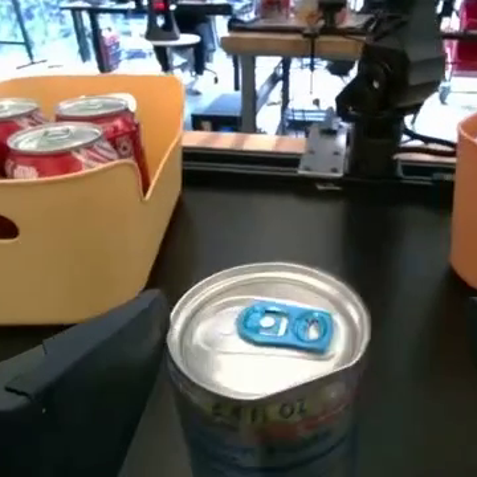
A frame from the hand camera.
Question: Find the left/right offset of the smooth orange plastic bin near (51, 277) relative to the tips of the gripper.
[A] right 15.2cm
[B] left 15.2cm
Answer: [B] left 15.2cm

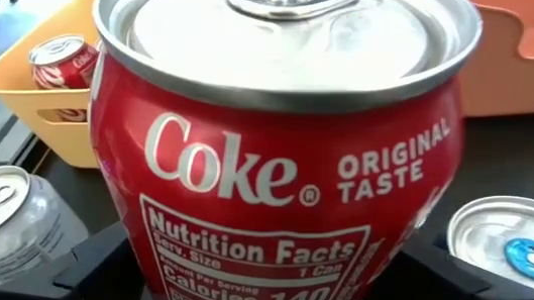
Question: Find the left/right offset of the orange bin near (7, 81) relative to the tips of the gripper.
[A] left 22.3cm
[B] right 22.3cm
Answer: [A] left 22.3cm

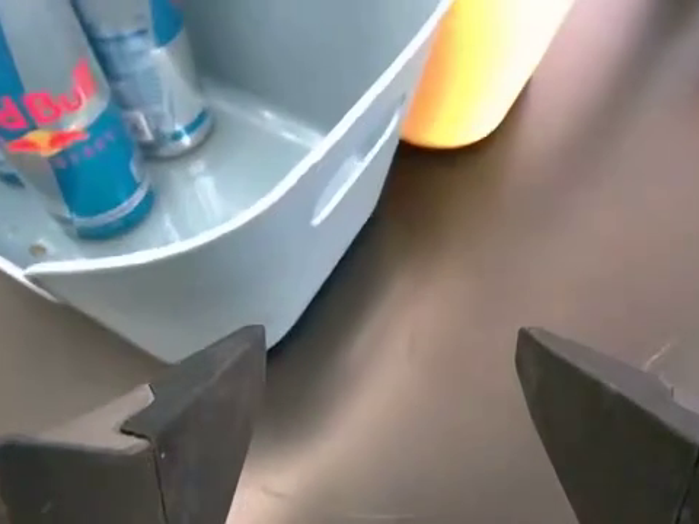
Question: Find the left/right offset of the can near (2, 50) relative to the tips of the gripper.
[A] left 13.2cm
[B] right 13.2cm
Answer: [A] left 13.2cm

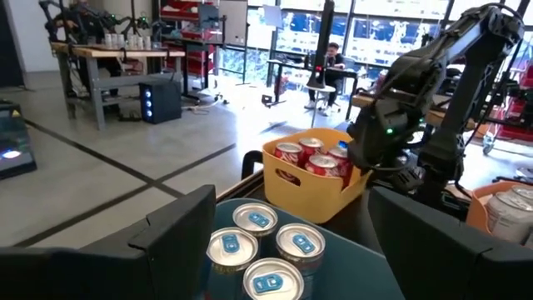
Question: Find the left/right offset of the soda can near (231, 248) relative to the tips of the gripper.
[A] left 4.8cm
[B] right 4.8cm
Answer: [A] left 4.8cm

